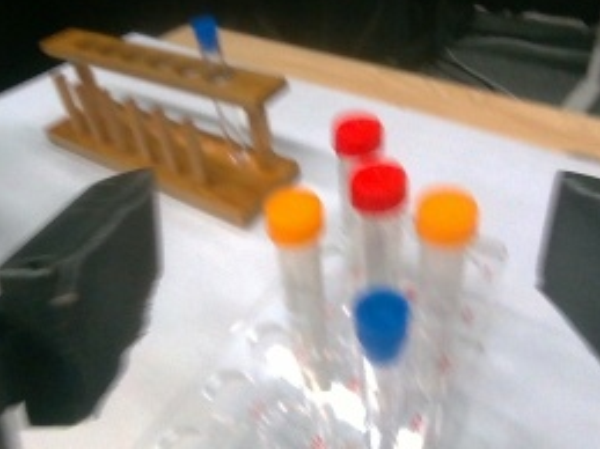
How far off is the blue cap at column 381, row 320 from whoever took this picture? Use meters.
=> approximately 0.143 meters
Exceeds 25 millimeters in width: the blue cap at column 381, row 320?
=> nope
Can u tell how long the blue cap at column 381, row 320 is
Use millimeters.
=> approximately 23 millimeters
